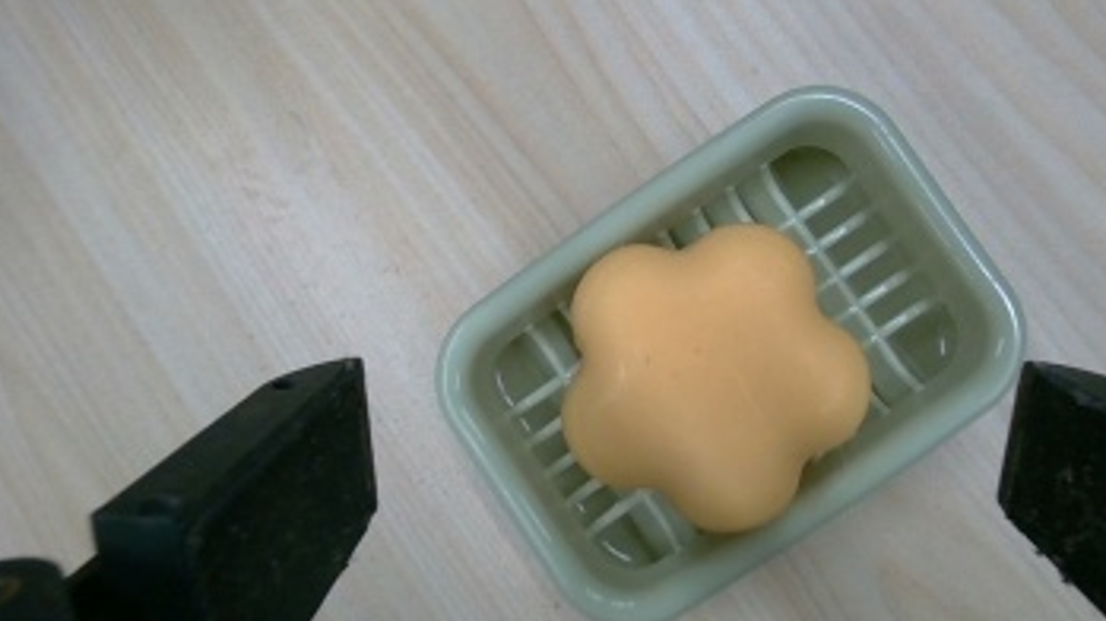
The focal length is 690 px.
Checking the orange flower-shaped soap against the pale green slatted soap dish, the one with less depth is the orange flower-shaped soap.
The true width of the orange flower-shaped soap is 2.2 inches.
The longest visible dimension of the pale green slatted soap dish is 4.8 inches.
